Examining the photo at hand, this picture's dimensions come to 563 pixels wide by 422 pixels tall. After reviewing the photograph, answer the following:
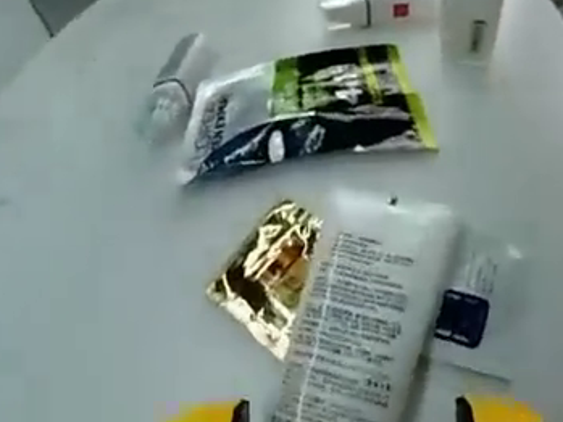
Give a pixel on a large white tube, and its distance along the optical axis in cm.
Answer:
(349, 359), 10.7 cm

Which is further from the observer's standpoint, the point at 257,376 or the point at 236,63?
the point at 236,63

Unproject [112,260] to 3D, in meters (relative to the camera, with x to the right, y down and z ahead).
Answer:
(-0.108, 0.027, 0.195)

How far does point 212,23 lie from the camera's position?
0.357m

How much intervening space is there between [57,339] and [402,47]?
32.7cm

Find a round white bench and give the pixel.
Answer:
[36,263]

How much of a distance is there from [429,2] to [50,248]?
0.381 m

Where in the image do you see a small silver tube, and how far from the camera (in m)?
(175, 76), 0.243 m

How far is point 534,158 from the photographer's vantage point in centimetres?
16.0

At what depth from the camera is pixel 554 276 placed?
0.402 ft

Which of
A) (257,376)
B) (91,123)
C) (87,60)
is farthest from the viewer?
(87,60)

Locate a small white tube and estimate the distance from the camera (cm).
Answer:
[376, 12], 25.8 cm

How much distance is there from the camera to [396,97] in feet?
0.673

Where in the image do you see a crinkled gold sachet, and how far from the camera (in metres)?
(263, 281), 0.159 metres

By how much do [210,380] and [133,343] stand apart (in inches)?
2.05

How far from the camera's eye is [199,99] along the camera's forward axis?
0.258 m

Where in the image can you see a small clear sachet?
[470, 318]

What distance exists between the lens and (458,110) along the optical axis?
192 millimetres

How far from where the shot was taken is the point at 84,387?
0.154m

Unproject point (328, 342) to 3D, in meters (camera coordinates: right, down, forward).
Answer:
(0.016, 0.046, 0.113)

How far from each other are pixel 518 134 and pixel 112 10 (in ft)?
2.714

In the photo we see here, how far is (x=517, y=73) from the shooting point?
0.671ft

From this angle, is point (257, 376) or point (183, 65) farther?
point (183, 65)
